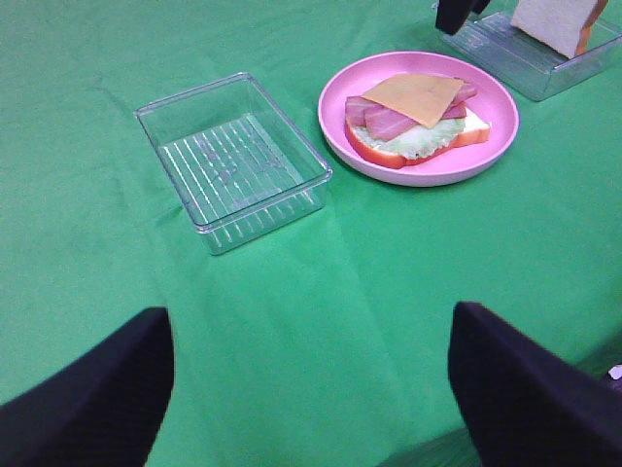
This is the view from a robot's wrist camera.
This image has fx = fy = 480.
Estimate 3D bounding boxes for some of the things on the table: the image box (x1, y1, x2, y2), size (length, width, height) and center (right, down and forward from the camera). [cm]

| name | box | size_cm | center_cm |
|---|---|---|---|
| clear plastic container | [135, 73, 332, 255] | [19.1, 13.1, 4.9] | [-7.9, -7.8, 48.3] |

